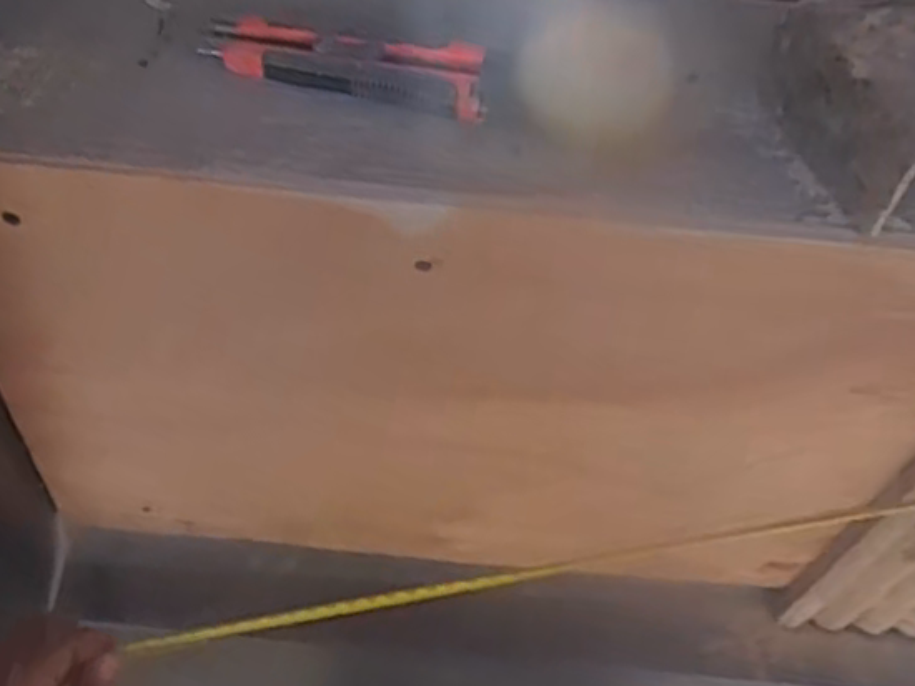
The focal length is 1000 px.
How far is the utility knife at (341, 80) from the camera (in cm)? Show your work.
Edges: (200, 48), (484, 108)
Real size parallel to the image plane ≈ 13.1 cm
Size in pixels = √((484 − 200)² + (108 − 48)²) = 290 px
Distance = focal length × real size ÷ size in pixels = 1000 × 13.1 ÷ 290 = 45.2 cm
